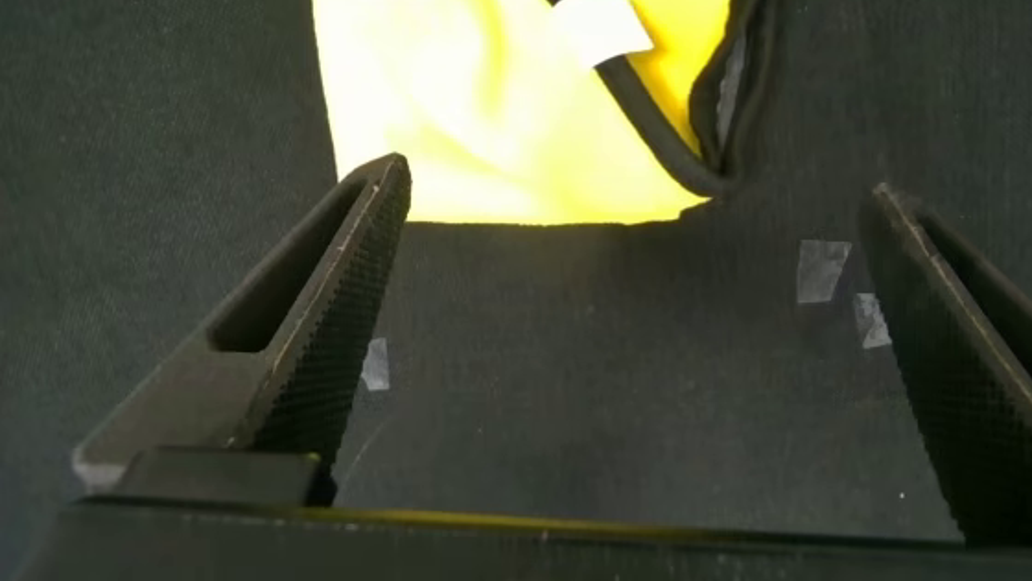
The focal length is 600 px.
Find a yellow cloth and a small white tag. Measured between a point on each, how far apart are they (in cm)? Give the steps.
Yellow cloth: pixel (461, 91), depth ≈ 18.6 cm
Small white tag: pixel (596, 17), depth ≈ 18.5 cm
Difference across the image ≈ 4.8 cm
Depth difference = 18.6 − 18.5 = 0.1 cm
Distance = √(difference across the image² + depth difference²) = √(4.8² + 0.1²) = 4.8 cm
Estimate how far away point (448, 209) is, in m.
0.205
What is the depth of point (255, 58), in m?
0.234
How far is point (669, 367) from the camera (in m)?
0.267
